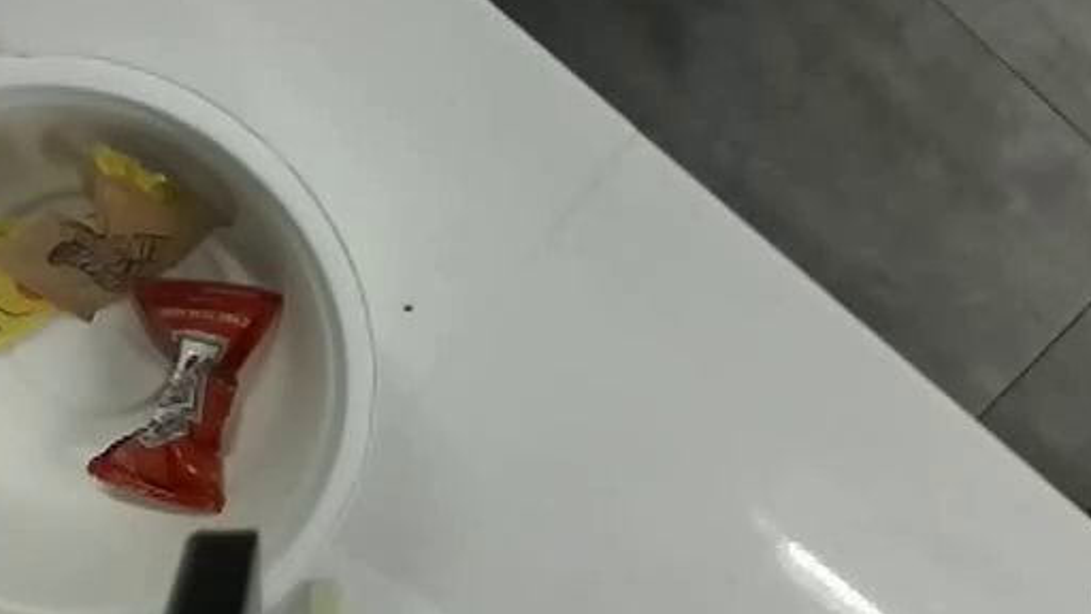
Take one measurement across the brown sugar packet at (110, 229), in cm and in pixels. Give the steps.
Actual size ≈ 4.7 cm
Edges: (38, 295), (169, 177)
Size in pixels = sqrt((169 - 38)^2 + (295 - 177)^2) = 176 px
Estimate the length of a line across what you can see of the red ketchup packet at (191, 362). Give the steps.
Actual size ≈ 6.4 cm
Edges: (154, 504), (213, 281)
Size in pixels = sqrt((213 - 154)^2 + (504 - 281)^2) = 231 px
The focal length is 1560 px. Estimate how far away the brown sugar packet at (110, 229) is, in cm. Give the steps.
Distance = focal length * actual size / size in pixels = 1560 * 4.7 / 176 = 41.7 cm
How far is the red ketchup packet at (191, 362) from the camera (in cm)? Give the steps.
Distance = focal length * actual size / size in pixels = 1560 * 6.4 / 231 = 43.2 cm
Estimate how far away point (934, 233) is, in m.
1.359
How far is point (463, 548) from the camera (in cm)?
44.7
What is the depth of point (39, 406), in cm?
43.8
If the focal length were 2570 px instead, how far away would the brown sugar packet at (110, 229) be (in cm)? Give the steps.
Distance = focal length * actual size / size in pixels = 2570 * 4.7 / 176 = 68.6 cm
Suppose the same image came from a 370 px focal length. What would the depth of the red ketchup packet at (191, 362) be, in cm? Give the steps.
Distance = focal length * actual size / size in pixels = 370 * 6.4 / 231 = 10.3 cm
